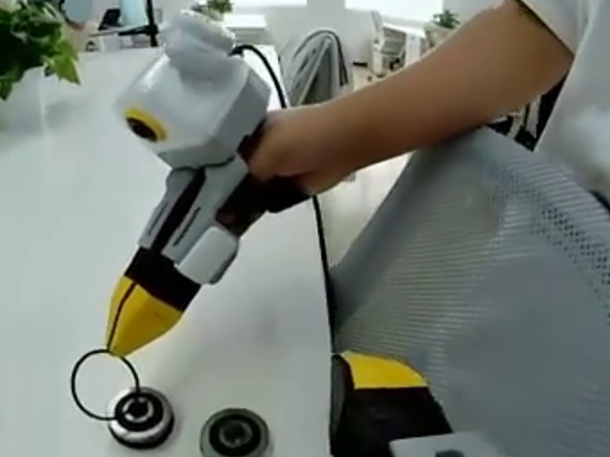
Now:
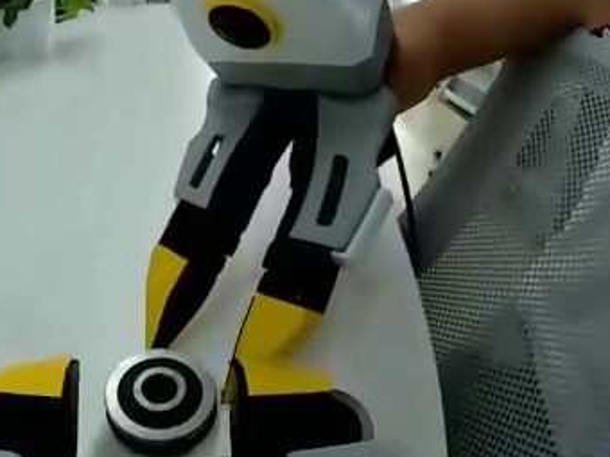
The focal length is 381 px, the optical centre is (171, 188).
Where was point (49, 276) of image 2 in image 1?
[64, 338]
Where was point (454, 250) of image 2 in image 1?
[366, 304]
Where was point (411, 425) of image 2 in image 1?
[309, 434]
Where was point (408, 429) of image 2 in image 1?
[306, 436]
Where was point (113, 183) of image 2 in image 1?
[105, 262]
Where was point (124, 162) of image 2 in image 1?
[112, 241]
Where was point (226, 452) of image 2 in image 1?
[181, 447]
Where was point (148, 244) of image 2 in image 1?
hidden
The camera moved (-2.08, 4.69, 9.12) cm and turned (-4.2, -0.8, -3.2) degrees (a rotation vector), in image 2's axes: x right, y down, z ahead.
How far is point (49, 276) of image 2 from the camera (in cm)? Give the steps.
In image 1: (64, 338)
Lens distortion: too large to triangulate
Depth by eye ~ 20.5 cm
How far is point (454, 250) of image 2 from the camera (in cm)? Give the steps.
In image 1: (366, 304)
Lens distortion: too large to triangulate
Depth by eye ~ 19.5 cm
